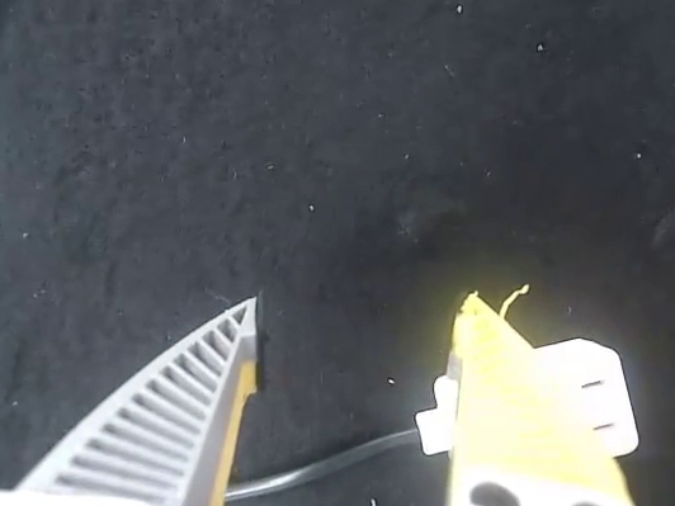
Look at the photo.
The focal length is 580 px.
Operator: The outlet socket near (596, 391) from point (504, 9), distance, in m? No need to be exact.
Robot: Approximately 0.12 m
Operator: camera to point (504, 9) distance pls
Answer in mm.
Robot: Approximately 185 mm
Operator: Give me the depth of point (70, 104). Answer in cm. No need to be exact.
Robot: Approximately 17 cm
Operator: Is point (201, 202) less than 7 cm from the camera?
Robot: No
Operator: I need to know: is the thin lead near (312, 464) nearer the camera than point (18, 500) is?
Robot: No
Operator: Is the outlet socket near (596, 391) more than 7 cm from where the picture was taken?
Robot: Yes
